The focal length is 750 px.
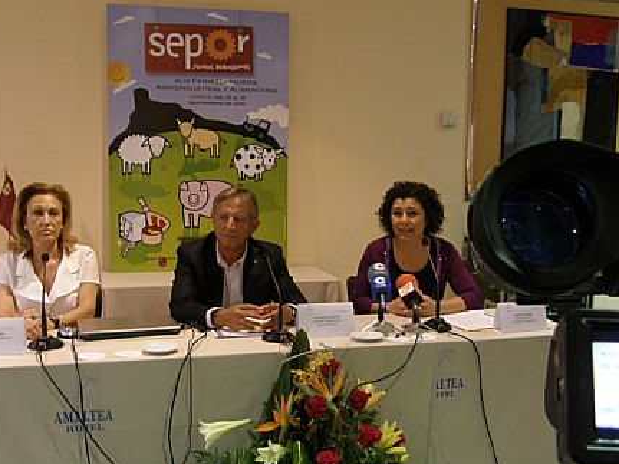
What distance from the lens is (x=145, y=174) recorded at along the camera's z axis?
3.67m

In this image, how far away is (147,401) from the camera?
2.10 m

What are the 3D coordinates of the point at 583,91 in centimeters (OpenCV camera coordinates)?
(156, -80, 431)

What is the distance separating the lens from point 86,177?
3656 millimetres

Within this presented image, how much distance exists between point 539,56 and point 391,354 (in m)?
2.57

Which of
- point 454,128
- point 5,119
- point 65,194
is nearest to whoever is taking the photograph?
point 65,194

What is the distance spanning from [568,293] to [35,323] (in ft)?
6.07

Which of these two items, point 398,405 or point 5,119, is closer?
point 398,405

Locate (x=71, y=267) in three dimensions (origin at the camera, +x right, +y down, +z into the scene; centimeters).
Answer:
(-91, 14, 283)

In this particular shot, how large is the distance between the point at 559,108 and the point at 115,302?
8.77 feet

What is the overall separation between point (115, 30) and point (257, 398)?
216cm

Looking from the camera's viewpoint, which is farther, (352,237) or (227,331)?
(352,237)

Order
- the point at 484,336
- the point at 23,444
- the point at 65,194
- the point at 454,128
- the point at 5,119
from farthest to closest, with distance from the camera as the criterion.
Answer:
the point at 454,128 > the point at 5,119 > the point at 65,194 > the point at 484,336 > the point at 23,444

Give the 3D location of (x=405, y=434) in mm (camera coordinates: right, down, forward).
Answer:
(301, 634, 2304)

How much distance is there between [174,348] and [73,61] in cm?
197

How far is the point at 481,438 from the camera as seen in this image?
2.39 metres

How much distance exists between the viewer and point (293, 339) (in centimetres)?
229

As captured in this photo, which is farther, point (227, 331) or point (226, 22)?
point (226, 22)

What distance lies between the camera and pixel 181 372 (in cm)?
212

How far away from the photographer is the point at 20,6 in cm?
352

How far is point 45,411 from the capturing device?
6.62ft

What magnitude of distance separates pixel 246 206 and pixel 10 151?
4.85 feet

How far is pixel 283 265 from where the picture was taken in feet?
9.47
